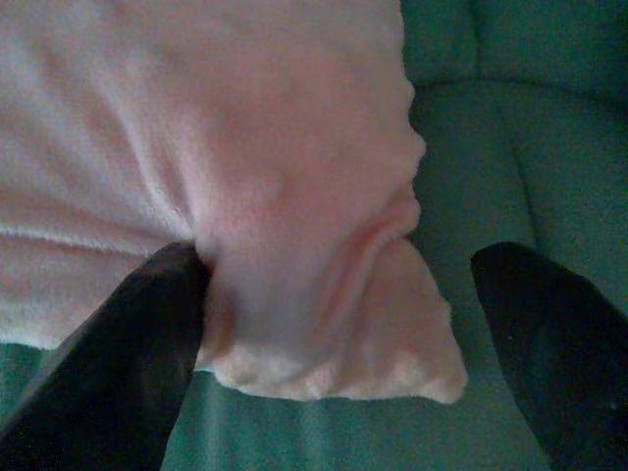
I want to know how far the spot at (566, 346) is from the camera. (in cm)
6.5 cm
Where in the image can you see the pillow? If it isn't there, say 'n/a'.
(295, 177)
Of the two, the spot at (147, 445) and the spot at (399, 358), which one is farther back?
The spot at (399, 358)
